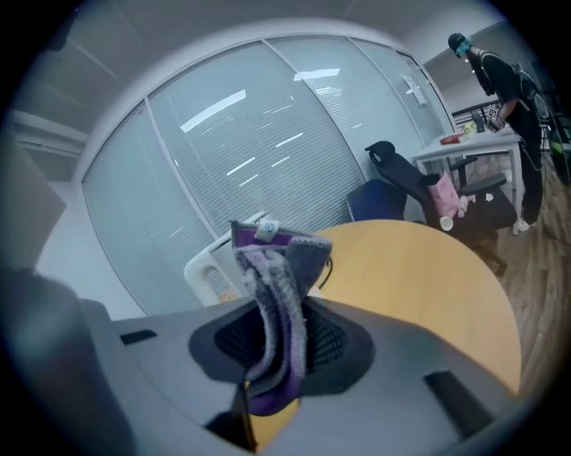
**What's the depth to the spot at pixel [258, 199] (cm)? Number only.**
79.7

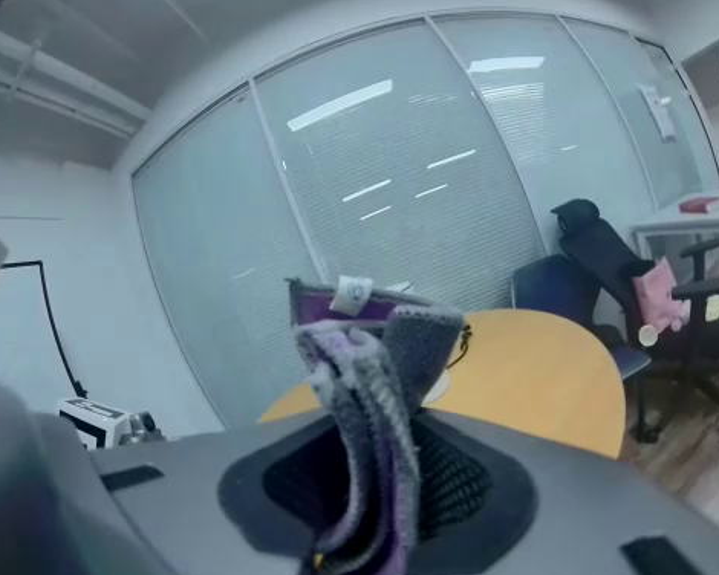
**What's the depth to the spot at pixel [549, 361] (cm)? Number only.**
38.7

